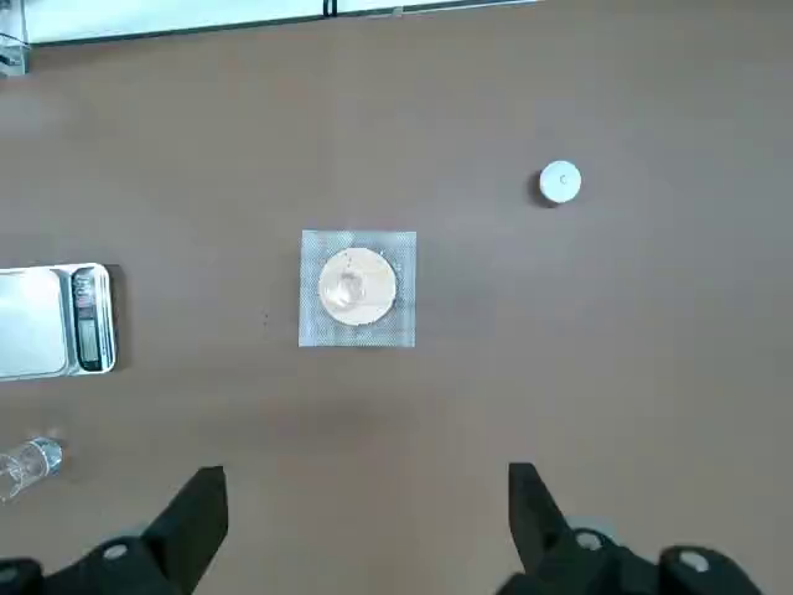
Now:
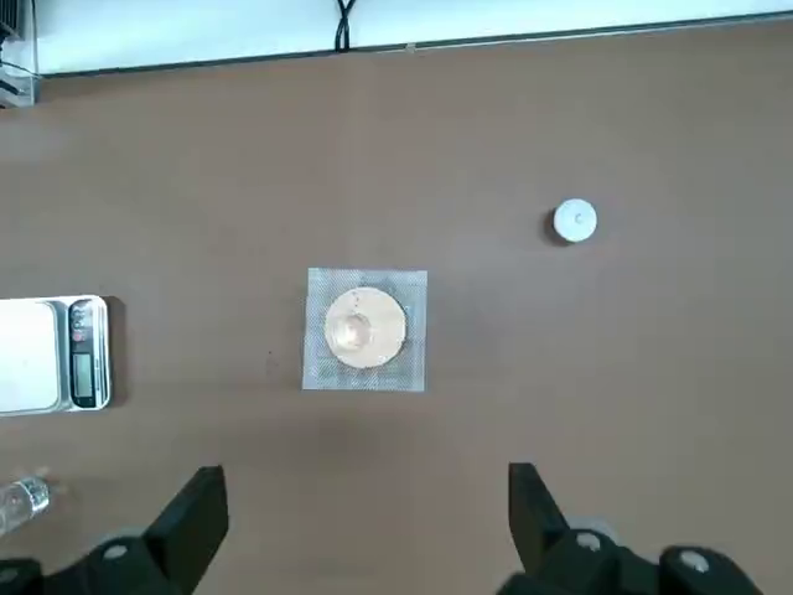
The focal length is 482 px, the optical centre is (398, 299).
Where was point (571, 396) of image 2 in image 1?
[556, 351]
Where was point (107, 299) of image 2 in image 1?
[108, 267]
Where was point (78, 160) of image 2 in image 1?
[72, 130]
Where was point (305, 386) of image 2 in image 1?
[301, 343]
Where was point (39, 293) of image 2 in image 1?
[41, 261]
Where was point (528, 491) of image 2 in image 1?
on the gripper
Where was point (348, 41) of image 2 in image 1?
[336, 6]
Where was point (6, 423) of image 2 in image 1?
[17, 387]
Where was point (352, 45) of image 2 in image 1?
[340, 10]
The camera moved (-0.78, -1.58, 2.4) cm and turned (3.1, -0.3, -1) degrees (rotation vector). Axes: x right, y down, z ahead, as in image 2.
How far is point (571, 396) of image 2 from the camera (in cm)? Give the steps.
Same point in image 1: (556, 351)
Lens distortion: small
Corrected for the turn = (556, 351) rotated by (-3.1, 0.3, 1) degrees = (559, 380)
Parallax in y = 380 - 396 = -16 px
Pixels from centre = 380 - 299 = 81 px
Depth = (focal length * move down - pixels from centre * move ahead) / parallax = (482 * (-1.58) - 81 * 2.4) / (-16) = (-761.56 - 194.4) / (-16) = -955.96 / (-16) = 59.7 cm
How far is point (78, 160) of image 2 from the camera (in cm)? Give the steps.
Same point in image 1: (72, 130)
Lens distortion: small
Corrected for the turn = (72, 130) rotated by (-3.1, 0.3, 1) degrees = (84, 154)
Parallax in x = 84 - 78 = 6 px, too small to triangulate
Depth: about 64.0 cm
